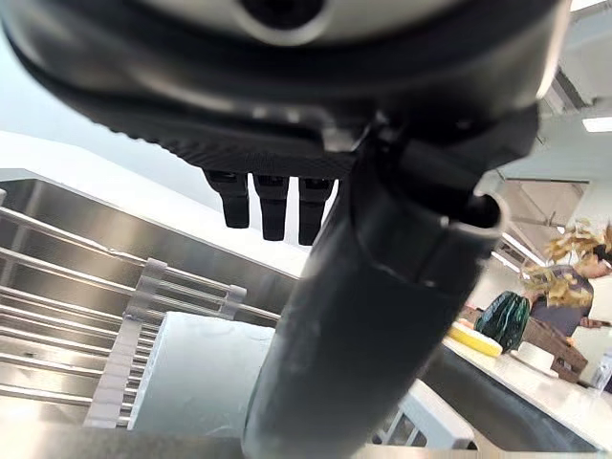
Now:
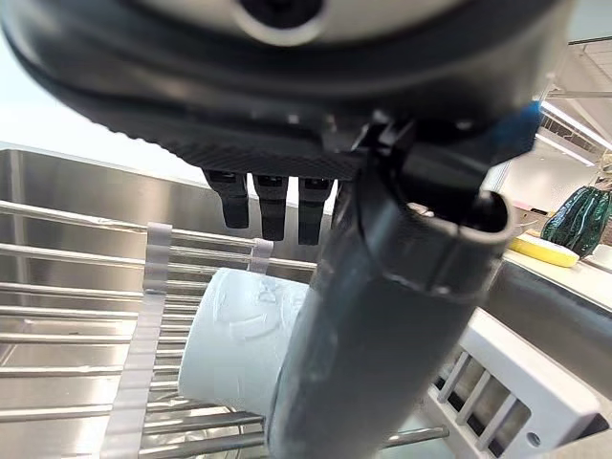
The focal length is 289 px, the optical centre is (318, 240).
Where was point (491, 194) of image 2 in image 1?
on the gripper
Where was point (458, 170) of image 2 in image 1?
on the gripper
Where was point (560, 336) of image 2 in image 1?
[479, 413]
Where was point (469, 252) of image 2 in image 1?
on the gripper
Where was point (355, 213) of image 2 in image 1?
on the gripper
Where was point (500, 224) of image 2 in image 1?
on the gripper
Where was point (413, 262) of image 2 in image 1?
on the gripper
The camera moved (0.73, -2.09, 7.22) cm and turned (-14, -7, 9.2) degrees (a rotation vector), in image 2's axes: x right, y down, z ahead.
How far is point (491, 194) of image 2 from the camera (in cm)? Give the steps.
Match in image 1: it moves with the camera, so can't triangulate
Estimated depth ≈ 6.1 cm
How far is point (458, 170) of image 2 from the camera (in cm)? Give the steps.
Match in image 1: it moves with the camera, so can't triangulate
Estimated depth ≈ 5.7 cm
